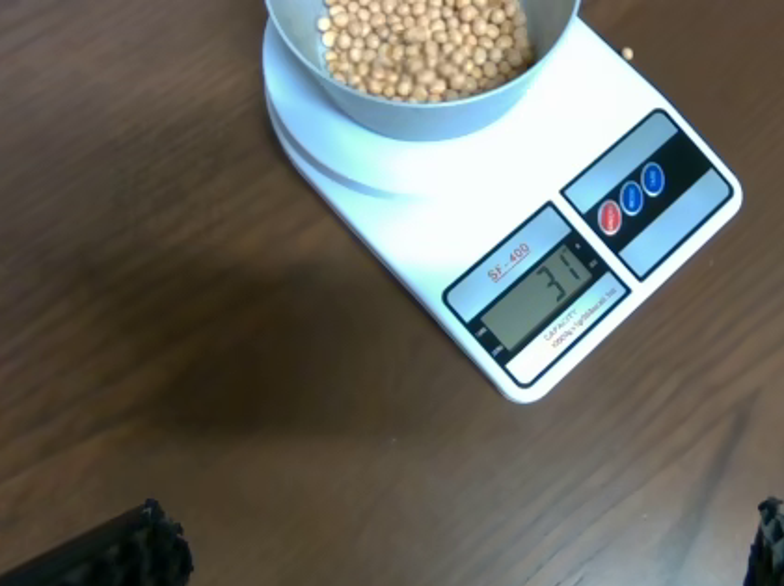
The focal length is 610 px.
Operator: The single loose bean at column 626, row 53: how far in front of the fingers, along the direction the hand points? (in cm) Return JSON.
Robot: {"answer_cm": 27.8}
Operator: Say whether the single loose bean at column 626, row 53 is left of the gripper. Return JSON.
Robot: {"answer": false}
